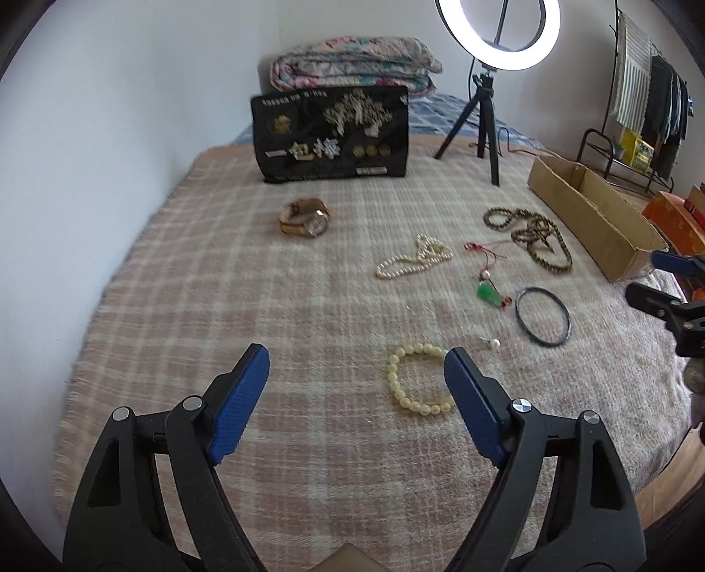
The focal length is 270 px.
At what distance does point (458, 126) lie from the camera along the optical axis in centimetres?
42.2

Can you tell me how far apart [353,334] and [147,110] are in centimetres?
49.9

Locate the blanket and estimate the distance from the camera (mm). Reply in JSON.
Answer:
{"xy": [220, 286], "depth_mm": 254}

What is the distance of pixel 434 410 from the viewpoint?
0.169 metres

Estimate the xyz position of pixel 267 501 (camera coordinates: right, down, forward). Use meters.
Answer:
(-0.056, 0.148, 0.126)

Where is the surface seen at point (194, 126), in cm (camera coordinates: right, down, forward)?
(-36.2, -34.6, 47.4)

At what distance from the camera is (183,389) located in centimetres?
17.9

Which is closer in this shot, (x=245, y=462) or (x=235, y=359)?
(x=245, y=462)

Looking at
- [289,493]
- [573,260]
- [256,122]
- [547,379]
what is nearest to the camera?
[289,493]

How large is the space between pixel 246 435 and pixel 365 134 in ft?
1.304

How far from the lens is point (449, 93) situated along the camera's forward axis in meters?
1.364

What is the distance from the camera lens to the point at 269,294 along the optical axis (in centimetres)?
24.7

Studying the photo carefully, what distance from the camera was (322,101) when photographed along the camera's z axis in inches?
13.10

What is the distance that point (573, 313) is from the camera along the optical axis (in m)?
0.216

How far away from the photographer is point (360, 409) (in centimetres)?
17.5

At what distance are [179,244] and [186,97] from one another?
392mm

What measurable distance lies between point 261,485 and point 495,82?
208.2 cm

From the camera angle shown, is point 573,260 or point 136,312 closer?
point 136,312
